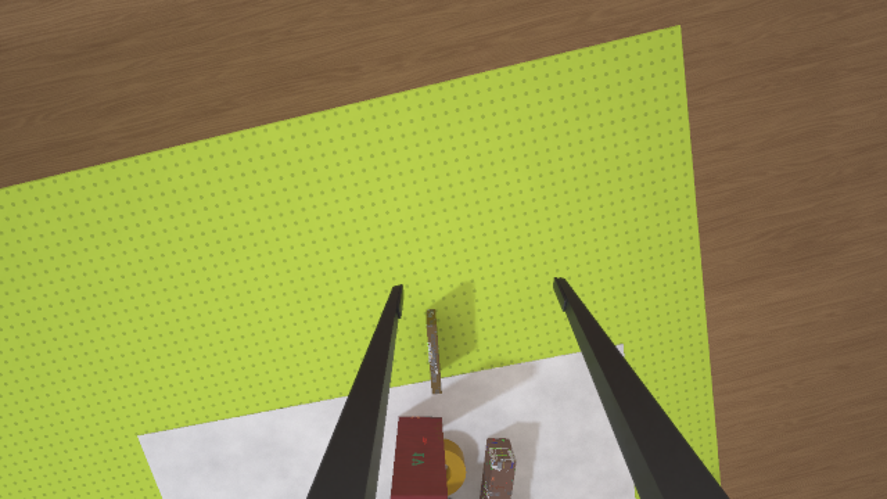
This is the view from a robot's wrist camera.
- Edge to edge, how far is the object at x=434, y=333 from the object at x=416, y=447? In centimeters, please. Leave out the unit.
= 5.7
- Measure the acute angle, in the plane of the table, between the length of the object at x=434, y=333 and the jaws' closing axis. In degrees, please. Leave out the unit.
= 89
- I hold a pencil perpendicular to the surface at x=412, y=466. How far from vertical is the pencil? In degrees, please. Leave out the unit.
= 90
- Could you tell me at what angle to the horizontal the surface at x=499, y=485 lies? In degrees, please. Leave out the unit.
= 0
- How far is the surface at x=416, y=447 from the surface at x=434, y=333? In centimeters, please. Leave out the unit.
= 12.7
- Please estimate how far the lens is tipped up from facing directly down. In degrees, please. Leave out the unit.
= 12
